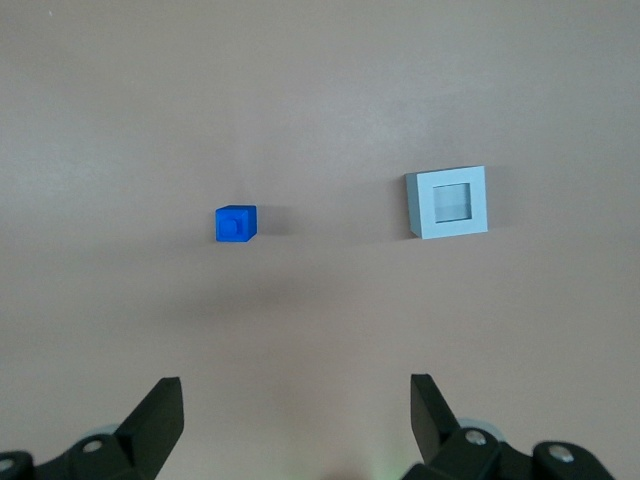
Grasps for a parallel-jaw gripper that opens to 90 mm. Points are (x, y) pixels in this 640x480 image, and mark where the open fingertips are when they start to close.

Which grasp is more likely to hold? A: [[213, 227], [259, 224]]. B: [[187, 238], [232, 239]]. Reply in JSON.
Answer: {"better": "A", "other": "finger_hits_object"}

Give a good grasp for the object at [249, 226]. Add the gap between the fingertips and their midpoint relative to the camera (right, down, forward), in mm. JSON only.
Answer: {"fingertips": [[214, 222], [259, 224]], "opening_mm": 66, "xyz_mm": [-127, -25, 558]}

